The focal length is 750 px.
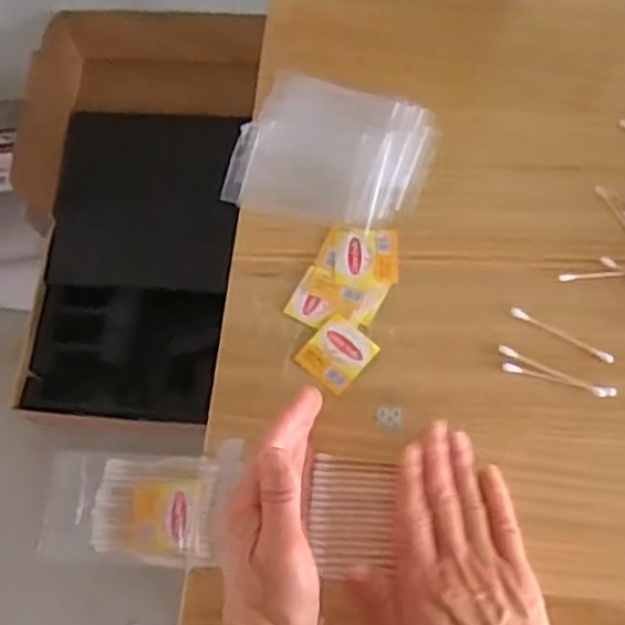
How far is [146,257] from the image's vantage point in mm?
1291

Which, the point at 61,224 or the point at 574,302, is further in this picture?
the point at 61,224

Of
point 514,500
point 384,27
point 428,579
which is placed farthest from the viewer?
point 384,27

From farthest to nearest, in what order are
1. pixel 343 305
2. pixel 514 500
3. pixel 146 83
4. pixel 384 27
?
pixel 146 83
pixel 384 27
pixel 343 305
pixel 514 500

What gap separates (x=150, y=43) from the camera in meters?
1.431

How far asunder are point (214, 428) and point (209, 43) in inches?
46.01

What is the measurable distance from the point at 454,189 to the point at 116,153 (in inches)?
32.77

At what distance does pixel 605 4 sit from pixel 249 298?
1.283ft

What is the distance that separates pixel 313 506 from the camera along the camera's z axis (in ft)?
1.566

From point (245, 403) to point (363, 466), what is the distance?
9.0cm

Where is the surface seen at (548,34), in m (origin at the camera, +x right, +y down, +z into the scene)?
(0.197, -0.233, 0.620)

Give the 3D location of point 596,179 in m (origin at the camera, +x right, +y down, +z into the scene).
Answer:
(0.215, -0.100, 0.557)

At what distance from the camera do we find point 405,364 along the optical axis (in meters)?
0.510

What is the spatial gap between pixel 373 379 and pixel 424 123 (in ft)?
0.679

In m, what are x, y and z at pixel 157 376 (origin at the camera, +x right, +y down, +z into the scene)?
(-0.225, 0.094, 1.105)

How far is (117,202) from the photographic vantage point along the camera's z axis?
1.273 m

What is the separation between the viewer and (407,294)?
52.8 cm

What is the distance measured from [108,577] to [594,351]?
0.994 metres

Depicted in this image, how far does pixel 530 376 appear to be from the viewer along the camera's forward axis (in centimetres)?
50.0

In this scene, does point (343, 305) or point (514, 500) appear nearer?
point (514, 500)

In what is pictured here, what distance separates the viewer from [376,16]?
64.0cm

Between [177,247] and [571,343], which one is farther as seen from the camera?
[177,247]

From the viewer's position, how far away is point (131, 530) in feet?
1.582
